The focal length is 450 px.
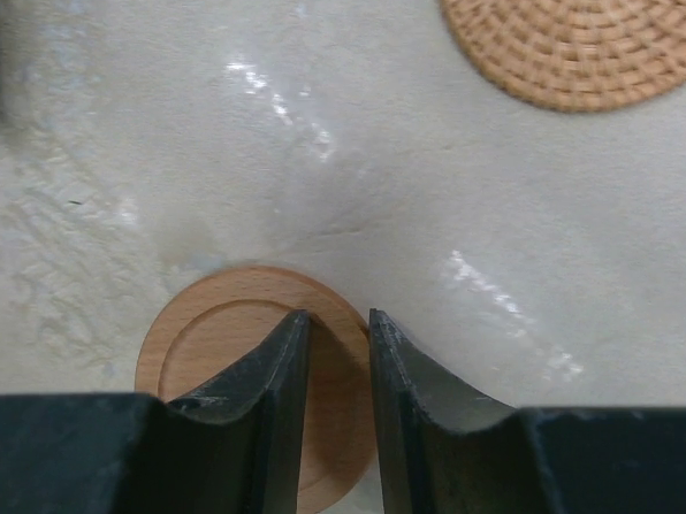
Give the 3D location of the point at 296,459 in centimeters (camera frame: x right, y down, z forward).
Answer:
(-1.1, 4.8, 10.6)

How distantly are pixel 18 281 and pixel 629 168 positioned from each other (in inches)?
8.67

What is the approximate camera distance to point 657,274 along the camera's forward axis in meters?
0.145

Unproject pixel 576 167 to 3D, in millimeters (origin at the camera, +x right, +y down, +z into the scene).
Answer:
(76, -29, 147)

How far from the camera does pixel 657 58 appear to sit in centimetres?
13.9

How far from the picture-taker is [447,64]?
0.150 meters

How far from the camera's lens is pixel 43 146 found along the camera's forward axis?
0.167 m

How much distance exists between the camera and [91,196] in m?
0.166

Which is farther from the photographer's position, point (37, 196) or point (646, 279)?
point (37, 196)

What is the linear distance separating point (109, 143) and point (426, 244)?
119 millimetres

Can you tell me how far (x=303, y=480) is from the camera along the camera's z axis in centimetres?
15.5

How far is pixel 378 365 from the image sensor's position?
11.3 cm

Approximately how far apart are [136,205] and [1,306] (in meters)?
0.068

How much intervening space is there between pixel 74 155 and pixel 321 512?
158 millimetres

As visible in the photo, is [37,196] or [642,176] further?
[37,196]

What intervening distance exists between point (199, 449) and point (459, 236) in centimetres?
12.2

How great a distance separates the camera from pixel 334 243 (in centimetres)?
15.7

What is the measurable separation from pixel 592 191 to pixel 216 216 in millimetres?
127

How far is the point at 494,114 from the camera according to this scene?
0.149m

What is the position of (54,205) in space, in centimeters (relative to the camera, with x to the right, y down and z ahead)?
(-10.8, -1.9, 16.8)
